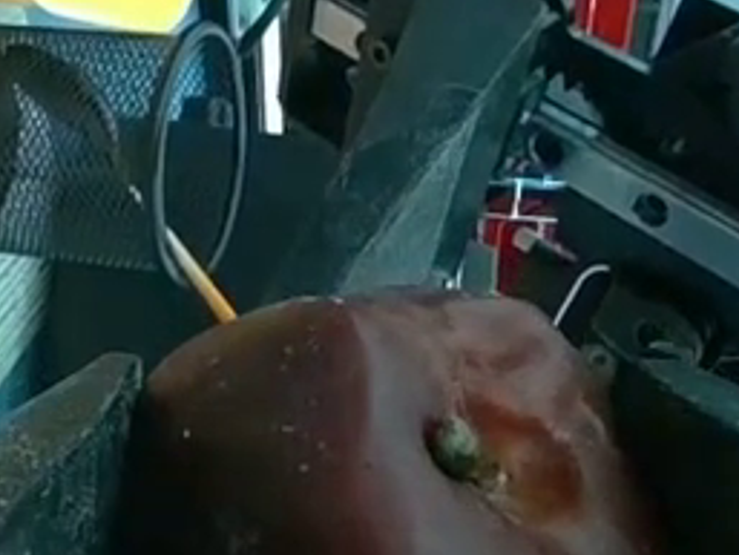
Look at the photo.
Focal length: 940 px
- the stem at pixel <458, 450> depth (from camera): 3.5 inches
- the spot at <542, 553> distance from lens: 3.5 inches
- closer to camera (the spot at <524, 510> vs the spot at <605, 323>): The spot at <524, 510>
- depth of the spot at <182, 487>: 3.6 inches
- the spot at <680, 386> camera range: 3.7 inches
- camera-to-spot at <159, 386> distance: 3.8 inches
